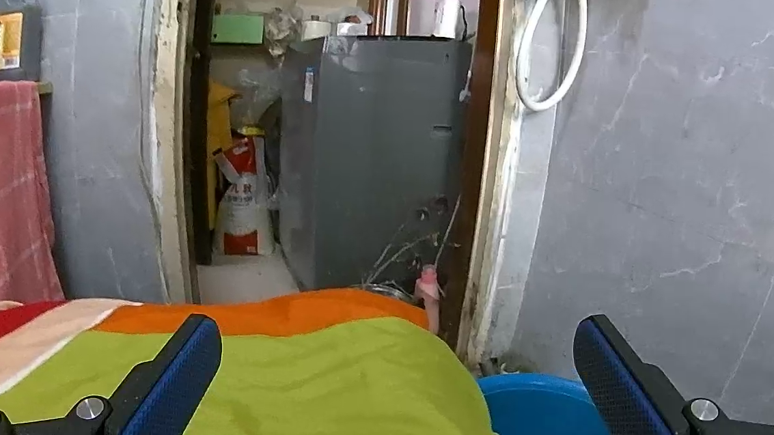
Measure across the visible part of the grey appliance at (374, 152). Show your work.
Real span ~ 69.3 cm
Edges: (370, 272), (378, 38)
Apparent span = sqrt((378 - 370)**2 + (272 - 38)**2) = 234 px
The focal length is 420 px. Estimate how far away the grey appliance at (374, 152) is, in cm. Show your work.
Distance = focal length * real span / apparent span = 420 * 69.3 / 234 = 124.4 cm
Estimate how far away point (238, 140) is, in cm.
160.7
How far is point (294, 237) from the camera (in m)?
1.422
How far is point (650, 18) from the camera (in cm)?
63.7
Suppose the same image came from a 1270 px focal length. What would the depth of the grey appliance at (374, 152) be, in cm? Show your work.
Distance = focal length * real span / apparent span = 1270 * 69.3 / 234 = 376.1 cm
